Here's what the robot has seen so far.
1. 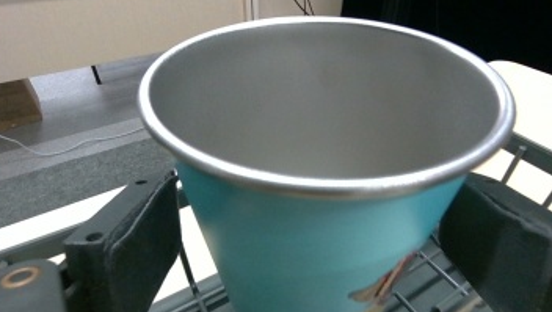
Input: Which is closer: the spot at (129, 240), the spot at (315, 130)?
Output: The spot at (129, 240), by the look of it.
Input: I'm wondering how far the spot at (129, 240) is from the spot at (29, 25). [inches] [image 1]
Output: Close to 58.2 in.
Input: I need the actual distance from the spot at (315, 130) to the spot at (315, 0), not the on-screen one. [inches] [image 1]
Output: Around 64.4 in, point to point.
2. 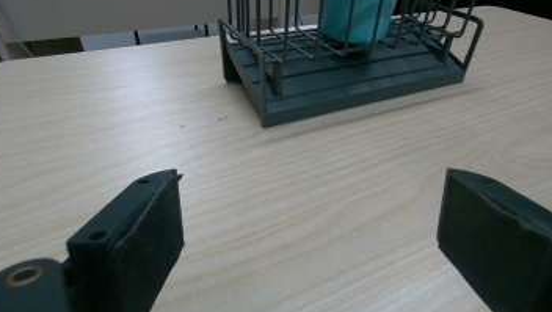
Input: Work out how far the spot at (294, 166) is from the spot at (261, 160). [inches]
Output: Approximately 0.9 in.
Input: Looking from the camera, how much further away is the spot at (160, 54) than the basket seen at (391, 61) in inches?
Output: Estimated 2.7 in.
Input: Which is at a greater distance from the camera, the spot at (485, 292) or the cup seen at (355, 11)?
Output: The cup seen at (355, 11) sits farther back.
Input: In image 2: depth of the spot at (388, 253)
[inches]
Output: Close to 7.1 in.
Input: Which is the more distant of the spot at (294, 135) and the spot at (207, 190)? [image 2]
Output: The spot at (294, 135) lies farther out.
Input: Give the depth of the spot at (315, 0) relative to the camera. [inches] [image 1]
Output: That's 62.6 in.
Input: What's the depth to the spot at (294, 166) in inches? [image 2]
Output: Estimated at 9.4 in.
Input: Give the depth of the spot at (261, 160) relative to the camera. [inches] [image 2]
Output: Approximately 9.6 in.
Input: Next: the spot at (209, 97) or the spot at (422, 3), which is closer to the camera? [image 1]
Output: Looks like the spot at (209, 97).
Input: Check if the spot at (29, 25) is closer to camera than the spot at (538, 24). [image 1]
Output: No
